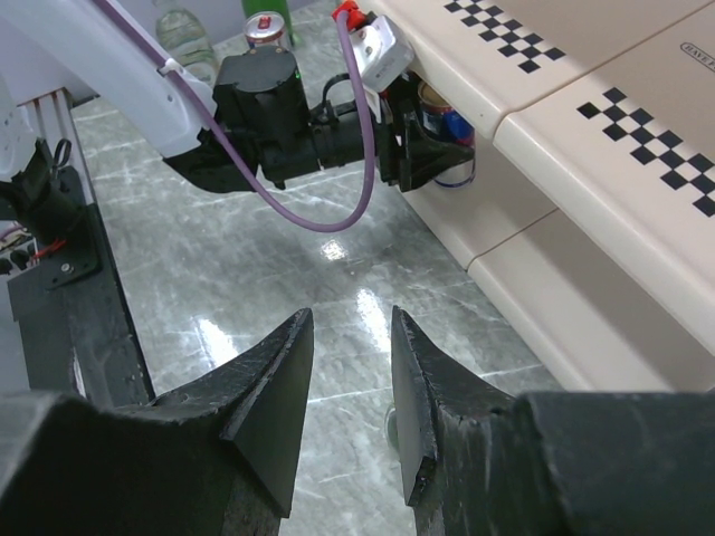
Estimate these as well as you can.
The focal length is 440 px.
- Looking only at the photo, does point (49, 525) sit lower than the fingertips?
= yes
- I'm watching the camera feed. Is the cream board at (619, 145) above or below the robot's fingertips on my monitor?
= above
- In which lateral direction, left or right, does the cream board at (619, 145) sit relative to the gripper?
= right
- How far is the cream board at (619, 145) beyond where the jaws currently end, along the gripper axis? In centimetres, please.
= 16.6
